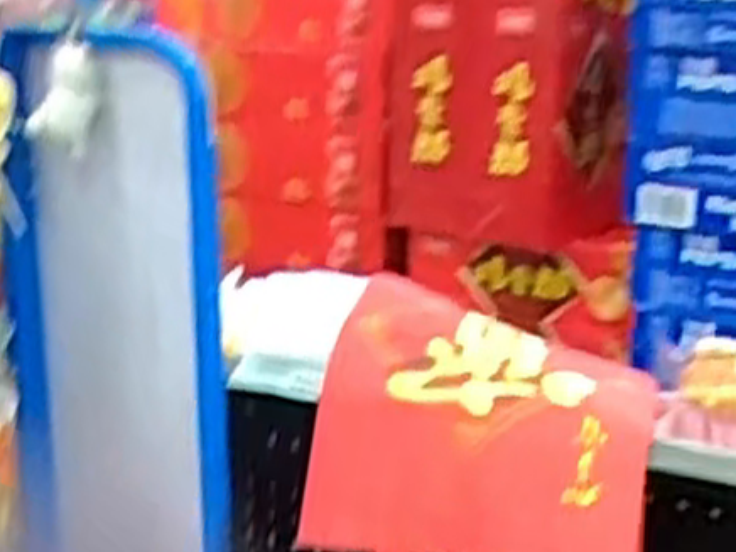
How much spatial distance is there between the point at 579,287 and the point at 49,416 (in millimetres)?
1023

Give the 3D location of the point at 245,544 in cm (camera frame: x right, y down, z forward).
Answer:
(-11.4, 25.0, 123.9)

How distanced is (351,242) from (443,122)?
334 mm

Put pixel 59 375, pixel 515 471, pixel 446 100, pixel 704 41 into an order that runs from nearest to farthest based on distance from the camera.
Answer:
pixel 515 471 < pixel 59 375 < pixel 704 41 < pixel 446 100

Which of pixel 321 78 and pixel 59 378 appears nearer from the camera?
pixel 59 378

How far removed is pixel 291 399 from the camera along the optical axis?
3.675 feet

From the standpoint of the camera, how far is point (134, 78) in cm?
105.4

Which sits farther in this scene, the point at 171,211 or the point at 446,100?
the point at 446,100

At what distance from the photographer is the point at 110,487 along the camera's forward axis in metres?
1.196

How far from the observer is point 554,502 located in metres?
0.995

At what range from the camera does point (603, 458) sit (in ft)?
3.291

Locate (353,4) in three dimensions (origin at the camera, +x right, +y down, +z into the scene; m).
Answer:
(-0.024, -0.444, 2.173)

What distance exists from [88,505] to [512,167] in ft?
3.469

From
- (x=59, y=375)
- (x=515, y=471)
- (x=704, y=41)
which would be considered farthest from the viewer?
(x=704, y=41)

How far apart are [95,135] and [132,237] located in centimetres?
9.4

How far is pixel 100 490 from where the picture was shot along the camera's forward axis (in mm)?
1192

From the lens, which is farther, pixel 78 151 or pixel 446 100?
pixel 446 100

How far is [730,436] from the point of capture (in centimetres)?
109.5

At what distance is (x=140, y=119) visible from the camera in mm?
1074

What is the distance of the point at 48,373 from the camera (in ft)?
3.791

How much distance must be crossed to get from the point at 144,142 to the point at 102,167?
1.66 inches

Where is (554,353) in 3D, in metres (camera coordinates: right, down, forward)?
(0.154, 0.064, 1.123)

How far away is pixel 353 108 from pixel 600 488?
1284 millimetres
